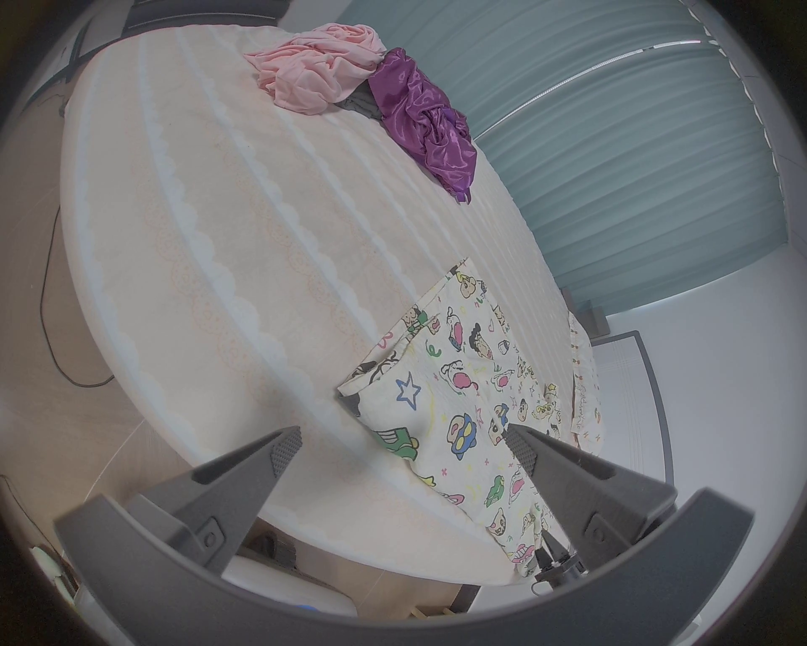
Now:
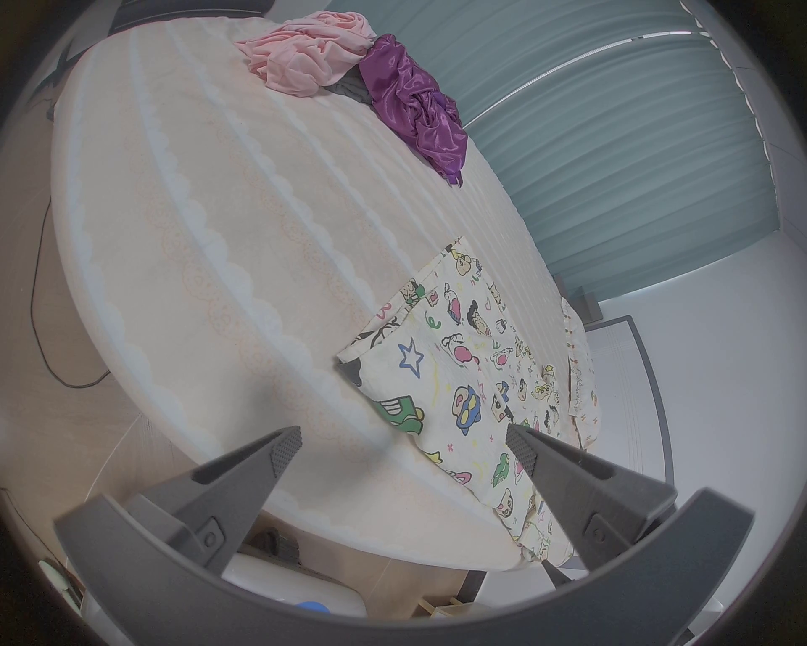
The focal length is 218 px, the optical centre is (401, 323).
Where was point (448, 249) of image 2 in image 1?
[453, 271]
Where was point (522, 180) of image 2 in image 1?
[529, 194]
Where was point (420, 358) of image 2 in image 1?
[417, 391]
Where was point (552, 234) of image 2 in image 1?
[559, 247]
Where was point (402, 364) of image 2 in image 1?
[400, 397]
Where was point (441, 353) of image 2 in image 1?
[439, 383]
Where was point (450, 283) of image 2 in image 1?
[453, 307]
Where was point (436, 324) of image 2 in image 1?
[437, 353]
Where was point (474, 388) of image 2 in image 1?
[471, 415]
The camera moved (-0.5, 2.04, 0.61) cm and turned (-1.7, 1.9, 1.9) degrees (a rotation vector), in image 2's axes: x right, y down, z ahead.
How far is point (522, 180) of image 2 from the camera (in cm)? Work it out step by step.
In image 1: (529, 194)
Lens distortion: too large to triangulate
Estimated depth ~ 115.9 cm
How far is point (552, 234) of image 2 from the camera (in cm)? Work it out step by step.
In image 1: (559, 247)
Lens distortion: too large to triangulate
Estimated depth ~ 129.7 cm
